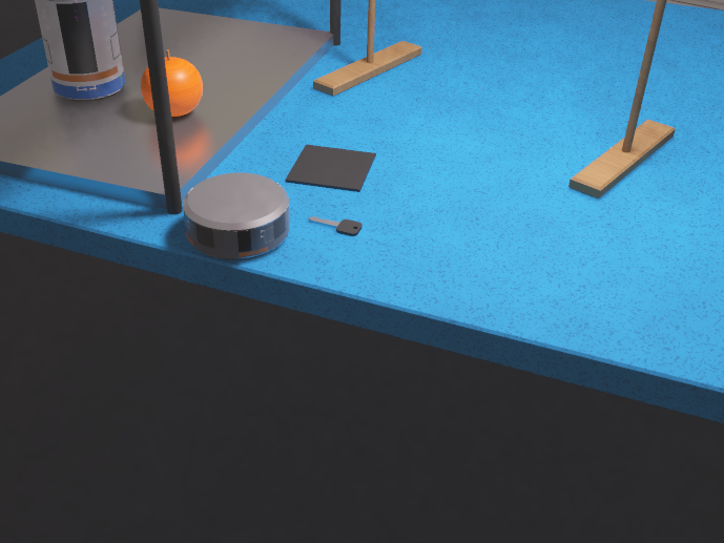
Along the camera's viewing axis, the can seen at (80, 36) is 31.5 in out.
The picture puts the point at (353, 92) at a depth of 35.8 in.
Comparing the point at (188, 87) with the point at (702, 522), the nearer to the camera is the point at (188, 87).
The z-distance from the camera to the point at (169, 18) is 41.0 in.
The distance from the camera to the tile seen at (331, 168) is 30.3 in.
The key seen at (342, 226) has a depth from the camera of 27.3 in.
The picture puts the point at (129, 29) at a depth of 39.7 in.
